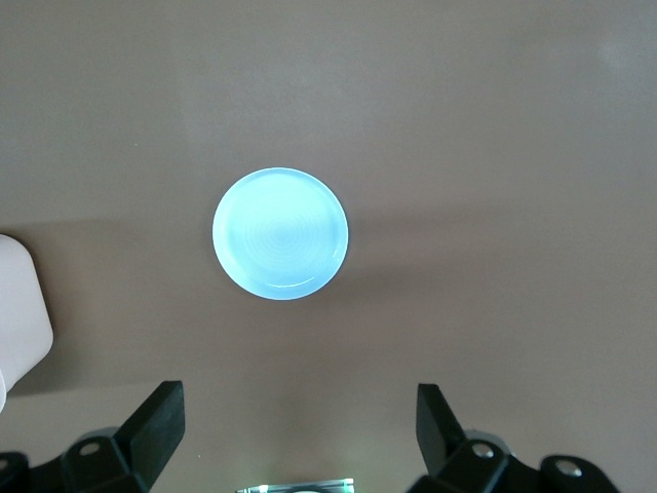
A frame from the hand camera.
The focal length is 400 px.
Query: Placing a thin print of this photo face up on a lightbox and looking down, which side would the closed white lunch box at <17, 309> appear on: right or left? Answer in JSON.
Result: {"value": "left"}
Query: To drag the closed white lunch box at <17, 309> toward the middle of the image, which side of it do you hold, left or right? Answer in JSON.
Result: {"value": "right"}
